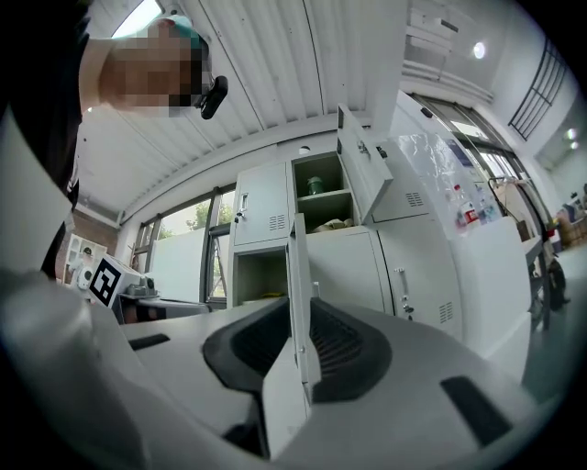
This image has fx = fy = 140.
which nearer the surface at column 275, row 264 vs the surface at column 227, row 123 = surface at column 275, row 264
estimated depth of the surface at column 322, row 193 (centimeters) = 63.4
the surface at column 405, row 260 depth value (centimeters) = 40.5
measured distance the surface at column 406, row 240 to the surface at column 275, row 264 (centimeters) = 75.6
straight-line distance the surface at column 209, row 169 to the surface at column 322, row 193 (centimeters) = 180.5
distance camera to the surface at column 261, row 259 (centimeters) = 84.6
the surface at column 209, row 169 depth value (centimeters) = 164.4
